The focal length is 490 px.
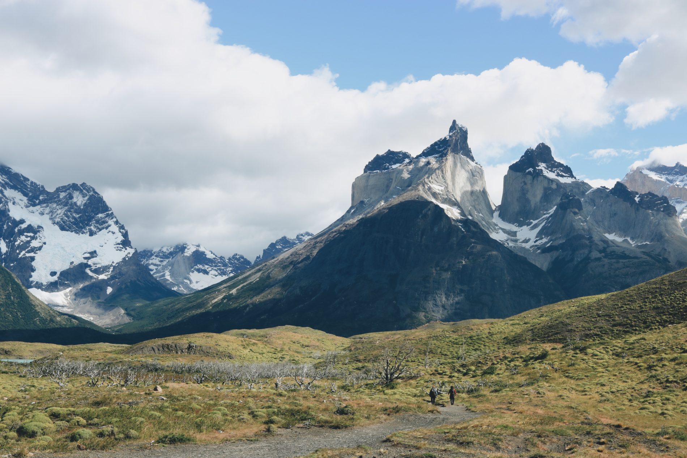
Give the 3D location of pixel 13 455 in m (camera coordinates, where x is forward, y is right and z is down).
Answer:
(27.73, -18.79, 12.91)

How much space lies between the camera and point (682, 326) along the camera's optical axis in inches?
3123

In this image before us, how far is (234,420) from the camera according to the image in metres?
39.8

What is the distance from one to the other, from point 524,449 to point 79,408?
112 feet

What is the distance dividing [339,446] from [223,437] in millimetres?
8674

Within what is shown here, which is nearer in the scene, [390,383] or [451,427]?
[451,427]

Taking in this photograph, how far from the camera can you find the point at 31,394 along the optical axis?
52.5 m

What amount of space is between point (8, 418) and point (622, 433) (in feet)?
150

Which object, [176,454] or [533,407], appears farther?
[533,407]

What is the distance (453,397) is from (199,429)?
1185 inches

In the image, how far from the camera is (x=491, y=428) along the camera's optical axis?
38281 millimetres

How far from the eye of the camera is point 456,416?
47.2m

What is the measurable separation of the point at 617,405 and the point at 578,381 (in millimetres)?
14347

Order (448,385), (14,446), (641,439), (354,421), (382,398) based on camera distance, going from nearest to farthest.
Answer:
(14,446)
(641,439)
(354,421)
(382,398)
(448,385)

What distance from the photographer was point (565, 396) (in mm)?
55406

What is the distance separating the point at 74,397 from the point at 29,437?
15.1m

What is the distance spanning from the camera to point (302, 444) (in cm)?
3450

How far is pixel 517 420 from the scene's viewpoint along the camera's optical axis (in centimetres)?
4225

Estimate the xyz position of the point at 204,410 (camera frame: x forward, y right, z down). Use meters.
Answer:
(41.91, -11.99, 15.62)

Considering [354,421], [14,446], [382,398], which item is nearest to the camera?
[14,446]

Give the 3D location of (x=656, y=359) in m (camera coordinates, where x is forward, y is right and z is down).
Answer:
(64.88, 41.74, 17.39)

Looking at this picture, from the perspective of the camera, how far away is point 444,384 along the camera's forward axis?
70688 millimetres

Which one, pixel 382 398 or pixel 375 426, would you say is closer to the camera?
pixel 375 426
